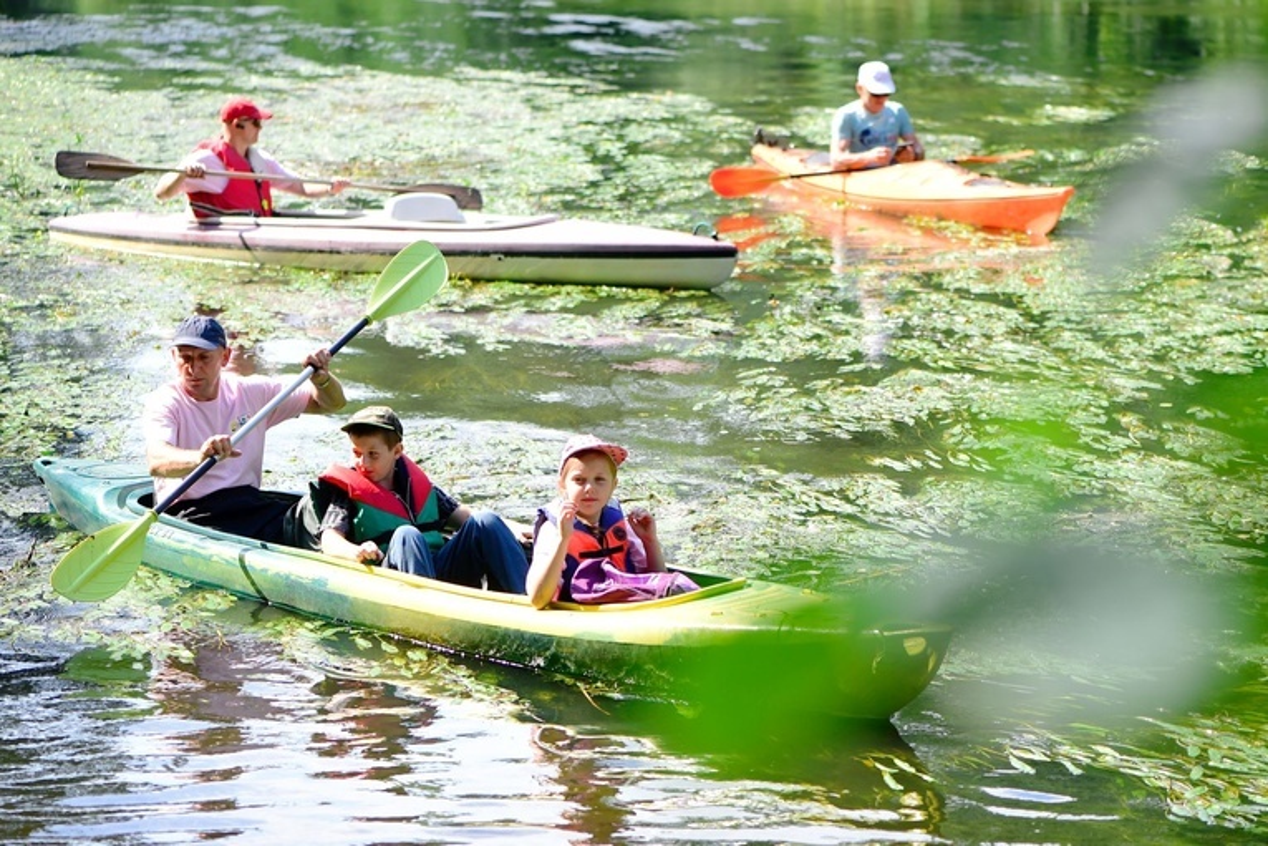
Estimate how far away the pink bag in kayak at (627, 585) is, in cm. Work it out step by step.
Opposite edges: (570, 586), (699, 586)
Actual size ≈ 37.3 cm
Size in pixels = 699 - 570 = 129 px
Focal length ≈ 3240 px
Depth = focal length * actual size / size in pixels = 3240 * 37.3 / 129 = 936.8 cm
